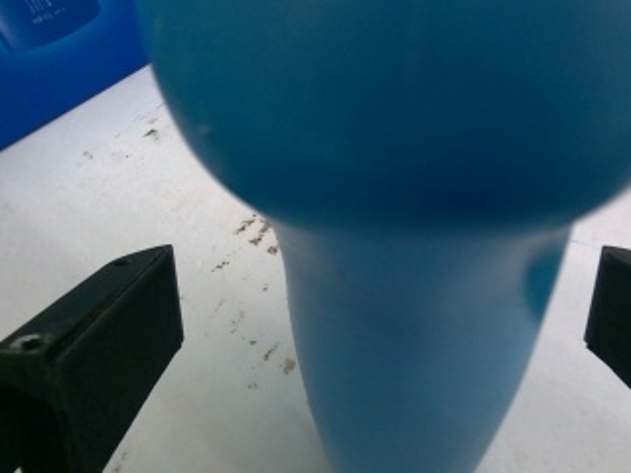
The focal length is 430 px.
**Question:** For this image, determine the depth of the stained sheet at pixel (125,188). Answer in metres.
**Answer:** 0.256 metres

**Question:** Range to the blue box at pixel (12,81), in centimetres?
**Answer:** 28.8 centimetres

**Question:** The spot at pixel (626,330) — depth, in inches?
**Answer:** 3.1 inches

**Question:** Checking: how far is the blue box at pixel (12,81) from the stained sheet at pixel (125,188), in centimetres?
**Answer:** 11.6 centimetres

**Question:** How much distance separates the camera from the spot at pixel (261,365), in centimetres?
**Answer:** 17.4 centimetres

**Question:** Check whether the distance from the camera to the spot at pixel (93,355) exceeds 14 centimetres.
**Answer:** No

